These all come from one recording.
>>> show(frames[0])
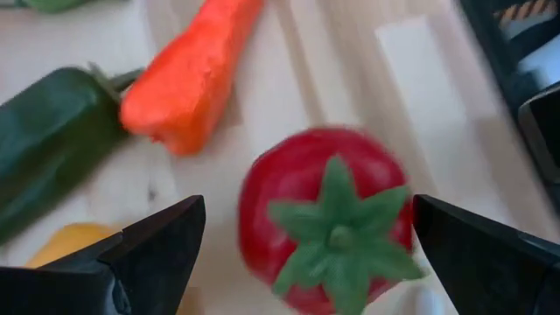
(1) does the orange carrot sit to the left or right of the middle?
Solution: left
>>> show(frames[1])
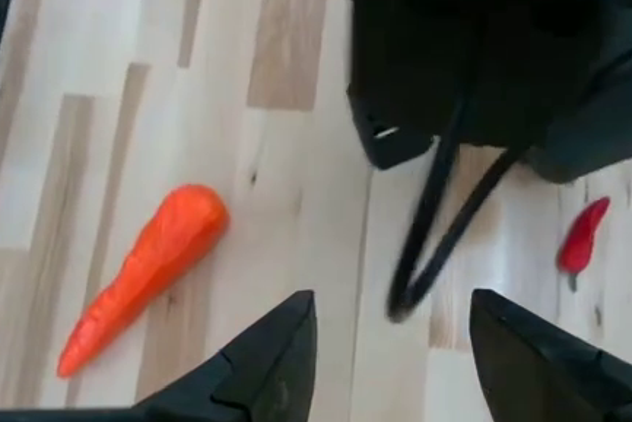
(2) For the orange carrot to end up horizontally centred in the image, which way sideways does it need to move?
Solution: right
